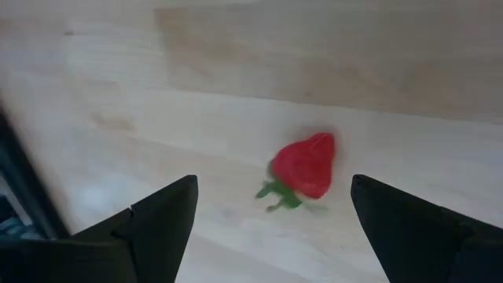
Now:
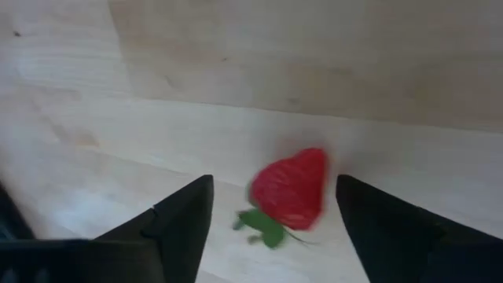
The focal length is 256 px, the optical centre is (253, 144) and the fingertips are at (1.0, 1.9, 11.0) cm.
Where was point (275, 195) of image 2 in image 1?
[292, 169]
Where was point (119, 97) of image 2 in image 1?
[156, 88]
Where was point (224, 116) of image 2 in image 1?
[247, 106]
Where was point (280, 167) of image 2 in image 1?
[296, 148]
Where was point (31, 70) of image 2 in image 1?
[78, 64]
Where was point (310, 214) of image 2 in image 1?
[321, 183]
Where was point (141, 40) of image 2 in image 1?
[181, 40]
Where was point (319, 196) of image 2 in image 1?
[329, 170]
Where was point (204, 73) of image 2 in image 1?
[233, 69]
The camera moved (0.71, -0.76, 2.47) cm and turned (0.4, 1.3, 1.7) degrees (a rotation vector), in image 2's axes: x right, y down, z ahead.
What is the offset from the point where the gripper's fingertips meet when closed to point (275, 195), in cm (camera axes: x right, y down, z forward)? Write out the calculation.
In image 1: (292, 169)
Lens distortion: small
Without the rotation = (292, 169) rotated by (-0.4, -1.3, -1.7) degrees = (287, 170)
Parallax in y = 170 - 195 = -25 px
Pixels from centre = 170 - 144 = 26 px
Depth = (focal length * move down - pixels from centre * move ahead) / parallax = (256 * (-0.76) - 26 * 2.47) / (-25) = (-194.56 - 64.22) / (-25) = -258.78 / (-25) = 10.4 cm
Right of the camera = (x - centre x) * depth / focal length = (275 - 253) * 10.4 / 256 = 0.9 cm
Down from the camera = (y - centre y) * depth / focal length = (195 - 144) * 10.4 / 256 = 2.1 cm
From the fingertips = (right, down, depth) - fingertips = (0.9, 2.1, 10.4) - (1.0, 1.9, 11.0) = (-0.1, 0.2, -0.6) cm
If I closed now, would that point be between the fingertips? yes
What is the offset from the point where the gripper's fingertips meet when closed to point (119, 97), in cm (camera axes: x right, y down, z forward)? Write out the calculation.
In image 1: (156, 88)
Lens distortion: small
Without the rotation = (156, 88) rotated by (-0.4, -1.3, -1.7) degrees = (148, 92)
Parallax in x = 148 - 119 = 29 px
Pixels from centre = 148 - 253 = -105 px
Depth = (focal length * move right - pixels from centre * move ahead) / parallax = (256 * 0.71 - (-105) * 2.47) / 29 = (181.76 - (-259.35)) / 29 = 441.11 / 29 = 15.2 cm
Right of the camera = (x - centre x) * depth / focal length = (119 - 253) * 15.2 / 256 = -8.0 cm
Down from the camera = (y - centre y) * depth / focal length = (97 - 144) * 15.2 / 256 = -2.8 cm
From the fingertips = (right, down, depth) - fingertips = (-8.0, -2.8, 15.2) - (1.0, 1.9, 11.0) = (-9.0, -4.7, 4.2) cm
If I closed now, would that point be between the fingertips? no
